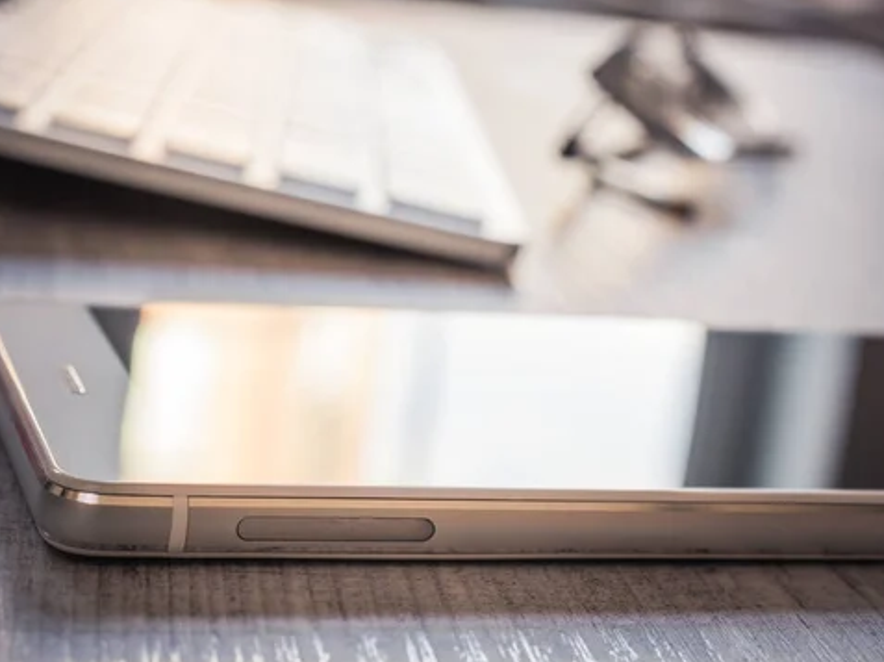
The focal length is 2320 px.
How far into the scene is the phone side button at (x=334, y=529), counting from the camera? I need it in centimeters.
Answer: Approximately 25.8 centimeters.
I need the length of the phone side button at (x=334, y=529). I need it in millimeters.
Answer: I make the phone side button at (x=334, y=529) about 22 millimeters.
